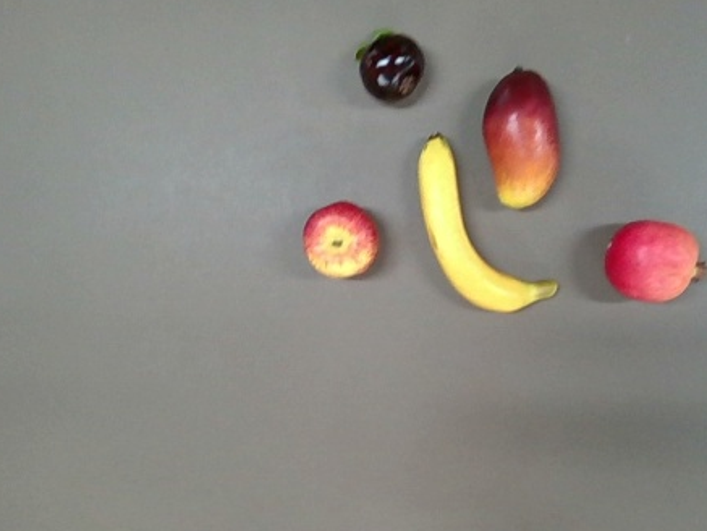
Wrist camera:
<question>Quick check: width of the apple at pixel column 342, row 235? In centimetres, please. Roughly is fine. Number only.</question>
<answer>7</answer>
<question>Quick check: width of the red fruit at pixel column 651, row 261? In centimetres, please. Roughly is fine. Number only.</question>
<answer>8</answer>
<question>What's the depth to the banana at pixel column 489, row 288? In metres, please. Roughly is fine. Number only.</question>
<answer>0.60</answer>
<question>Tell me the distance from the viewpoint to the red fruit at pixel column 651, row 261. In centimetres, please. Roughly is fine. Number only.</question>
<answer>55</answer>
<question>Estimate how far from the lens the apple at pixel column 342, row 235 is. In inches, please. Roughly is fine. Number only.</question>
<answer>23</answer>
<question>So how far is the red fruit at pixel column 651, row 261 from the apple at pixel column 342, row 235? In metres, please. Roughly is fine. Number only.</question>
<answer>0.27</answer>
